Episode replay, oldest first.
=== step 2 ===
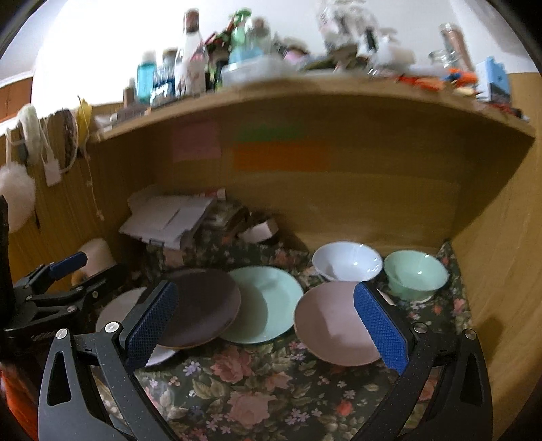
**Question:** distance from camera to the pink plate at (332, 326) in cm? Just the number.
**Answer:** 29.6

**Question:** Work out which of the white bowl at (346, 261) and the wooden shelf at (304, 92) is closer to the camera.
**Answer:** wooden shelf

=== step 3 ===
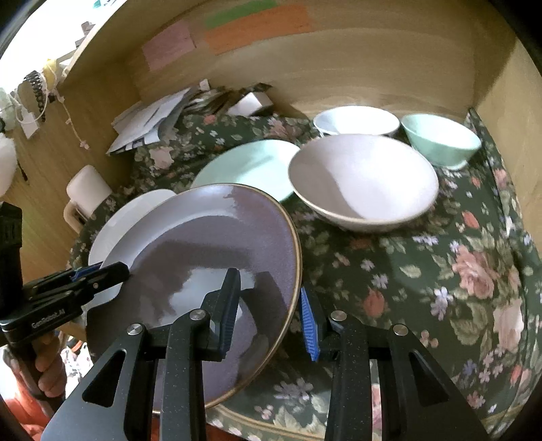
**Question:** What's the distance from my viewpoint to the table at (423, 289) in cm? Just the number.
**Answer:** 13.3

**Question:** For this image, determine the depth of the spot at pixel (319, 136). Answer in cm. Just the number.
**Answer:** 36.2

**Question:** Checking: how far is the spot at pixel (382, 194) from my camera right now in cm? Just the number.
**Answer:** 21.5

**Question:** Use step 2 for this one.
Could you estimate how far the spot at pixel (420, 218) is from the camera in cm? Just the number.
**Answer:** 37.3

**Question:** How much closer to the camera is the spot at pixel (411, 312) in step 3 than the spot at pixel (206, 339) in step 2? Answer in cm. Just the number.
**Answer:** 12.9

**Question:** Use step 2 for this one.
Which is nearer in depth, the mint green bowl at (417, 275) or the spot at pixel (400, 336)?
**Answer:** spot at pixel (400, 336)

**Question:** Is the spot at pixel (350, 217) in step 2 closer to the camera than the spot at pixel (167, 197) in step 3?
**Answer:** No.

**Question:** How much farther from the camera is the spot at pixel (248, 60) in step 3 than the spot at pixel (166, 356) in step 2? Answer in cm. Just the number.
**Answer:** 7.8

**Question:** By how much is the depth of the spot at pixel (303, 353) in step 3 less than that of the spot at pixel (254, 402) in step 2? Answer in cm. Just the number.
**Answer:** 5.8

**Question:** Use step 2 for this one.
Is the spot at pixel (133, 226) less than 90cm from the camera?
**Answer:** Yes.

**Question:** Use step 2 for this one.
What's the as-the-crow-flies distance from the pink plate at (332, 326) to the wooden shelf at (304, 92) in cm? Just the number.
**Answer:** 32.2

